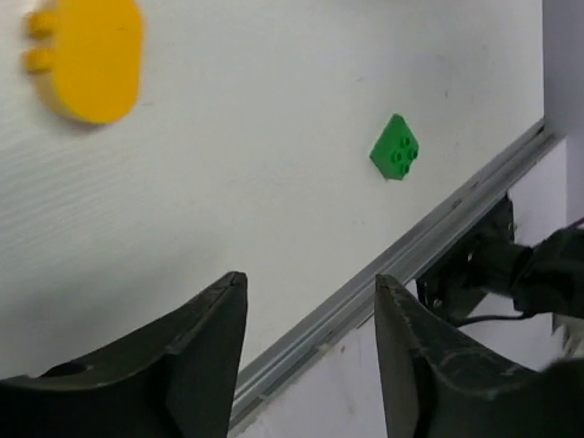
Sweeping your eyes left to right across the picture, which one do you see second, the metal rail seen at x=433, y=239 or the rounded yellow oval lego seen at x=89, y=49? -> the metal rail
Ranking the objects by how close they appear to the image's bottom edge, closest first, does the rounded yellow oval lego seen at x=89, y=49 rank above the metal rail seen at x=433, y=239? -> no
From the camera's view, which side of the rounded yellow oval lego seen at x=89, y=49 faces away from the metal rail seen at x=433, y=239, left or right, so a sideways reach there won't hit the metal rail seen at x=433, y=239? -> left
